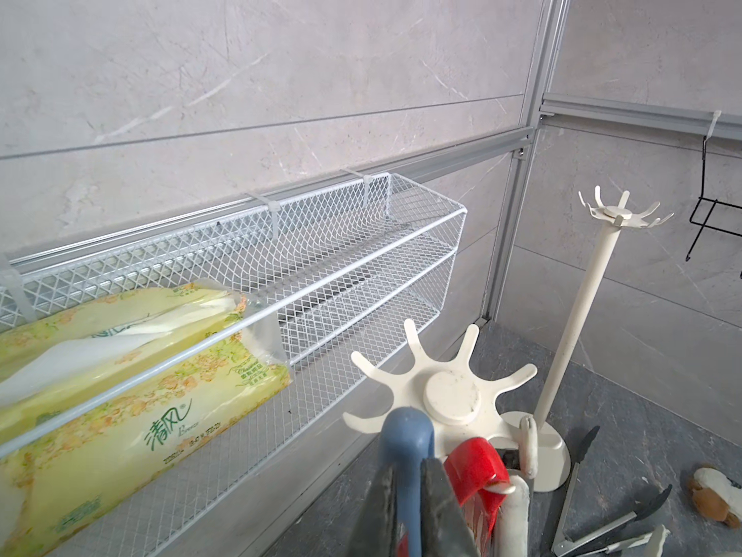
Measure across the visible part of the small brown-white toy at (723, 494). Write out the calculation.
Real span ≈ 6.7 cm
Opposite edges: (708, 518), (733, 482)
Span in pixels = sqrt((733 - 708)^2 + (518 - 482)^2) = 44 px
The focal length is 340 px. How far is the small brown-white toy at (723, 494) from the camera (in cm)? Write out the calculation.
Depth = focal length * real span / span in pixels = 340 * 6.7 / 44 = 51.8 cm
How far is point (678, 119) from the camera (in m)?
0.52
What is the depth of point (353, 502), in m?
0.50
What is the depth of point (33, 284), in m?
0.18
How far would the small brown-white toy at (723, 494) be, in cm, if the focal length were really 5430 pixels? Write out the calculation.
Depth = focal length * real span / span in pixels = 5430 * 6.7 / 44 = 826.8 cm
